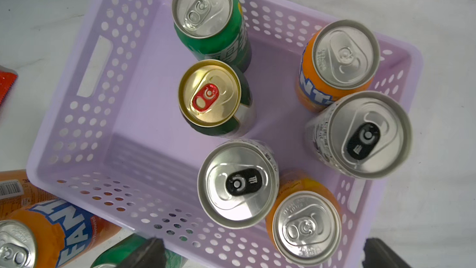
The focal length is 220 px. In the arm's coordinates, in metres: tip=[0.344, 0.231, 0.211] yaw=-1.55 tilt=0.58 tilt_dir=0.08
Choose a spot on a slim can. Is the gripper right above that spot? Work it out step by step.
Slim can: at (208, 15)
Where the gripper would land: (268, 215)
Gap right in the picture ≈ -0.054 m
Gap up in the picture ≈ 0.151 m
Picture right, in the arm's axes = (cos(yaw), sin(yaw)) = (cos(-1.55), sin(-1.55)) = (0.021, -1.000)
Picture up, in the arm's axes = (-sin(yaw), cos(yaw)) = (1.000, 0.021)
Move = gap right × picture right + gap up × picture up = -0.054 × (0.021, -1.000) + 0.151 × (1.000, 0.021) = (0.150, 0.057) m
Target = tip + move = (0.344, 0.231) + (0.150, 0.057) = (0.494, 0.288) m
Distance to move = √(0.150² + 0.057²) = 0.160 m
Lined up (within 0.02 m)? 0.160 ≥ 0.02, so no
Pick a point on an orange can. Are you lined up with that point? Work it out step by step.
Orange can: at (27, 245)
Where the gripper would land: (268, 215)
Gap right in the picture ≈ -0.212 m
Gap up in the picture ≈ -0.037 m
Picture right, in the arm's axes = (cos(yaw), sin(yaw)) = (cos(-1.55), sin(-1.55)) = (0.021, -1.000)
Picture up, in the arm's axes = (-sin(yaw), cos(yaw)) = (1.000, 0.021)
Move = gap right × picture right + gap up × picture up = -0.212 × (0.021, -1.000) + (-0.037) × (1.000, 0.021) = (-0.041, 0.211) m
Target = tip + move = (0.344, 0.231) + (-0.041, 0.211) = (0.303, 0.442) m
Distance to move = √((-0.041)² + 0.211²) = 0.215 m
Lined up (within 0.02 m)? 0.215 ≥ 0.02, so no
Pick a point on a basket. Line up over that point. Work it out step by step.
Basket: at (117, 156)
Where the gripper would land: (268, 215)
Gap right in the picture ≈ -0.213 m
Gap up in the picture ≈ 0.035 m
Picture right, in the arm's axes = (cos(yaw), sin(yaw)) = (cos(-1.55), sin(-1.55)) = (0.021, -1.000)
Picture up, in the arm's axes = (-sin(yaw), cos(yaw)) = (1.000, 0.021)
Move = gap right × picture right + gap up × picture up = -0.213 × (0.021, -1.000) + 0.035 × (1.000, 0.021) = (0.031, 0.214) m
Target = tip + move = (0.344, 0.231) + (0.031, 0.214) = (0.375, 0.445) m
Distance to move = √(0.031² + 0.214²) = 0.216 m
Already lined up (within 0.02 m)? 0.216 ≥ 0.02, so no
